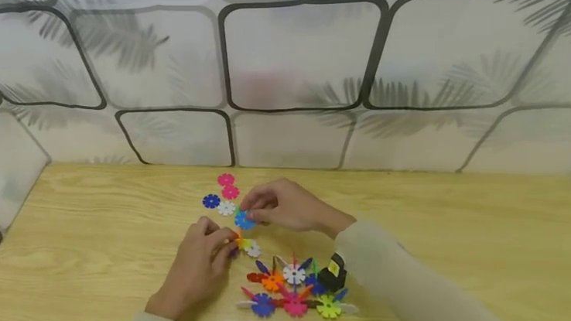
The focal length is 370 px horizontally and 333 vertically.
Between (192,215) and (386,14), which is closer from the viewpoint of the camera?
(386,14)

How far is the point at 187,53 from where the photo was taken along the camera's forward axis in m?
0.473

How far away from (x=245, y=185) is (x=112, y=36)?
0.376 meters

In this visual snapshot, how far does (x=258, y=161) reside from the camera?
693mm

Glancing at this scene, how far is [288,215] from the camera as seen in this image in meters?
0.540

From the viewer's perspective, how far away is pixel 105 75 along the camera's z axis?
495 mm

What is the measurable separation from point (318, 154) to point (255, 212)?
17.6 centimetres

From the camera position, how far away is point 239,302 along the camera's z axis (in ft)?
1.832

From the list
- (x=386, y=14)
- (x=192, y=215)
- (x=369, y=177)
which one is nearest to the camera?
(x=386, y=14)

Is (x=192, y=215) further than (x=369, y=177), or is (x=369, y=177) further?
(x=369, y=177)

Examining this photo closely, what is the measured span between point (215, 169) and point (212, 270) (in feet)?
0.793

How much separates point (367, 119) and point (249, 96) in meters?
0.187

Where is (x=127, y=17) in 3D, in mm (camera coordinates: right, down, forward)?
(-192, -196, 418)

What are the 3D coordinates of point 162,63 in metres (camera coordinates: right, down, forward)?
(-0.168, -0.149, 0.485)

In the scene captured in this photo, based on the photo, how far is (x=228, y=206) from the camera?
0.665m

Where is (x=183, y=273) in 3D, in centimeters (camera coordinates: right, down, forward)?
(-13.5, 16.7, 49.2)

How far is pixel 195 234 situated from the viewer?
1.800 feet

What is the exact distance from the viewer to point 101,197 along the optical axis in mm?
662

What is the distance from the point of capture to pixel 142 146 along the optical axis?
2.132ft

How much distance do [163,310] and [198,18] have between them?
1.354 ft

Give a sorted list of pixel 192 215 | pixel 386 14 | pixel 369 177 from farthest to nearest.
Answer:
pixel 369 177
pixel 192 215
pixel 386 14

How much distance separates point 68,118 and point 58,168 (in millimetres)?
172
